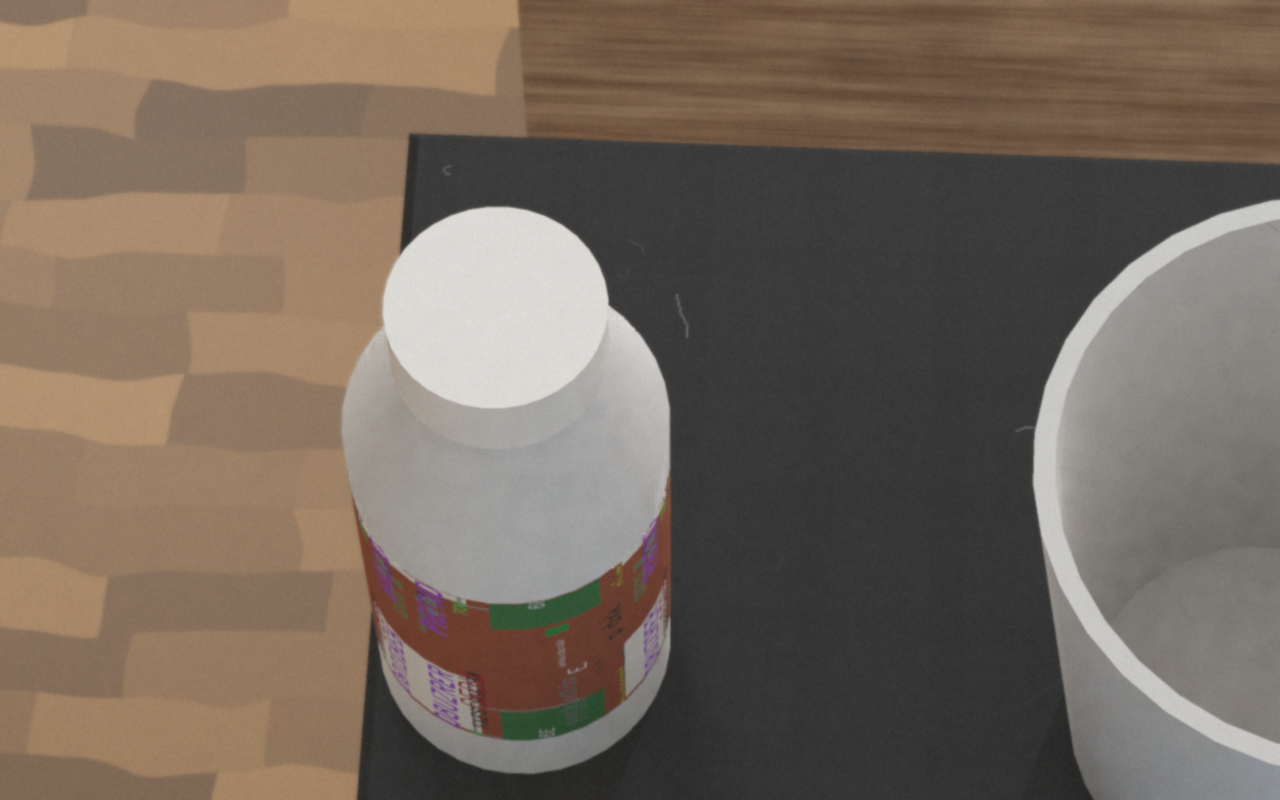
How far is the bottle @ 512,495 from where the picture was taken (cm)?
54.7 cm.
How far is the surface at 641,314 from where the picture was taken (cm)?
66.4 cm.
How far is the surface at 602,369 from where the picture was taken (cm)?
54.0 cm.
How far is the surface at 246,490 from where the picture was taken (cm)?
155.0 cm.
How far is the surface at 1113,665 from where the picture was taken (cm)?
53.9 cm.
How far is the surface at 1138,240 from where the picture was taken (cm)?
67.0 cm.
